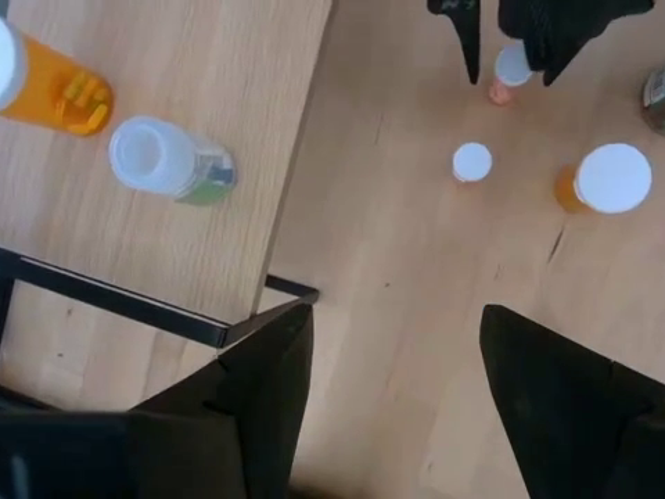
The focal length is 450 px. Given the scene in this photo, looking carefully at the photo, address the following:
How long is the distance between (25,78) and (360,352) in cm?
29.3

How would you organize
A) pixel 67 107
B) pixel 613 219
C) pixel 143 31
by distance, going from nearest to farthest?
pixel 67 107, pixel 143 31, pixel 613 219

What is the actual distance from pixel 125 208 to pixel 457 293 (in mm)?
256

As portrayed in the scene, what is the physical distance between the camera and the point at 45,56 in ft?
0.712

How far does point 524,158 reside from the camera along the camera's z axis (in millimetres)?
361

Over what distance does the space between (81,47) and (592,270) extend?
1.277 ft

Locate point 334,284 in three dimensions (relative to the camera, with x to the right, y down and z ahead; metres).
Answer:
(0.002, 0.031, 0.390)

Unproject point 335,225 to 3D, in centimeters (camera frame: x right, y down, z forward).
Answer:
(0.4, -2.1, 39.0)

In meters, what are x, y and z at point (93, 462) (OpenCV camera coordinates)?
(-0.020, 0.018, 0.038)

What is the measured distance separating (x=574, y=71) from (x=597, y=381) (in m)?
0.367

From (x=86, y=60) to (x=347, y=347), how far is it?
27.7 cm

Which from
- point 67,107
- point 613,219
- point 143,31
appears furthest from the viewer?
point 613,219

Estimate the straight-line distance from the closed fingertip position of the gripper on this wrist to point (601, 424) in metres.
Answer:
0.054

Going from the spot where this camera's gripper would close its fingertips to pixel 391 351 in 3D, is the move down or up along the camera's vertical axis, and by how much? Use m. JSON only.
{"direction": "down", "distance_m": 0.067}

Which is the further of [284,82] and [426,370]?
[426,370]

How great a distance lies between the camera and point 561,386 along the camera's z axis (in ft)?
0.228

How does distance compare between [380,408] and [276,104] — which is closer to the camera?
[276,104]

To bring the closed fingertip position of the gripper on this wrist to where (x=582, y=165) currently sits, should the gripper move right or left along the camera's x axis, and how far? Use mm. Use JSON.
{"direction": "right", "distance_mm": 153}

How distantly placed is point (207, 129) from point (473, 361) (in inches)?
10.69

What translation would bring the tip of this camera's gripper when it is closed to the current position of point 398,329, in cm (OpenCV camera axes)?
(4.1, 4.7, 27.1)

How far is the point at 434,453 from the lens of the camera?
37.4cm

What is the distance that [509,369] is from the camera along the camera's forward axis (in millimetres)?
88

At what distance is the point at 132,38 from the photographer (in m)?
0.260

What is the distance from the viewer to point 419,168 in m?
0.377

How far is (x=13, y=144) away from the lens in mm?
275

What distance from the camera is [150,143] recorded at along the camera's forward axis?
19.4 cm

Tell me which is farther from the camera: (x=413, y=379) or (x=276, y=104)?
(x=413, y=379)
